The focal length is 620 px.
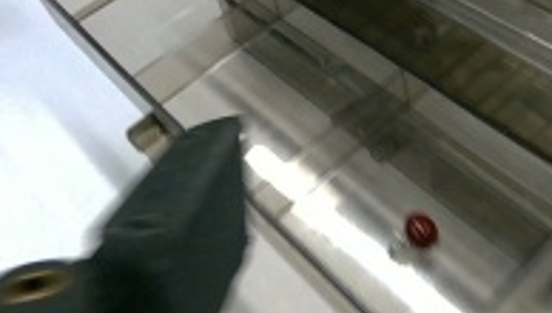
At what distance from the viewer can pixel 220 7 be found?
32.5 cm

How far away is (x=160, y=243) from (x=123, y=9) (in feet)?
0.78

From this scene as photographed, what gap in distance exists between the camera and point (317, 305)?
247 mm

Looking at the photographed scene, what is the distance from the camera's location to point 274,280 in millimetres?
259

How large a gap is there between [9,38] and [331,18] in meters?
0.26

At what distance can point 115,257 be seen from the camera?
71mm

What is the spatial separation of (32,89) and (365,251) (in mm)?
221

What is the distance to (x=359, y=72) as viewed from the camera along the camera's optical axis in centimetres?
22.5

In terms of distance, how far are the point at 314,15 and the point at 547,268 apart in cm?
12.5

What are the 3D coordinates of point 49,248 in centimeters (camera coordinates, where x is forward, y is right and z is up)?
(29.4, -9.8, -4.0)

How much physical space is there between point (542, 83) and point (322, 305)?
0.13 m

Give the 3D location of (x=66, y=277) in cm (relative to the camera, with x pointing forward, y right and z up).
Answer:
(7.2, -2.2, -1.3)

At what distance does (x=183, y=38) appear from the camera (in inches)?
13.62

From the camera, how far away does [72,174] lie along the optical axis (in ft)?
1.05

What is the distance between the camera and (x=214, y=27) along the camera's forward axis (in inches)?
13.73

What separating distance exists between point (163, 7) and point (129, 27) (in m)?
0.02

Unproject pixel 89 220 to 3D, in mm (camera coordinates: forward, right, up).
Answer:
(299, -83, -28)

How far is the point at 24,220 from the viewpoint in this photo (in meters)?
0.31
